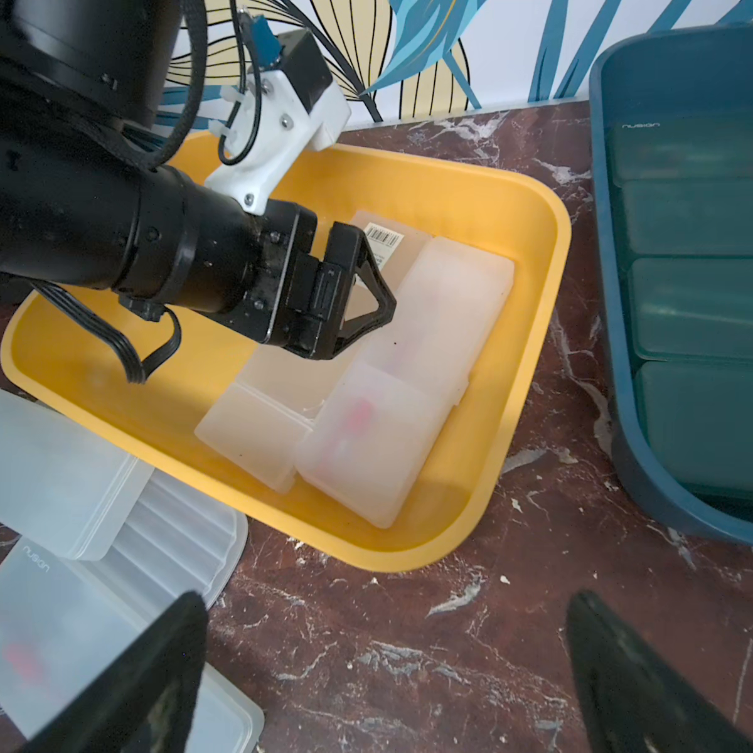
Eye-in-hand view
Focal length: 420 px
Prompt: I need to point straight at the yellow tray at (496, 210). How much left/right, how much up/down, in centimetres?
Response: Right: 7.6 cm; up: 5.0 cm.

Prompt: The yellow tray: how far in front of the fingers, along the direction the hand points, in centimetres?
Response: Approximately 24.8 cm.

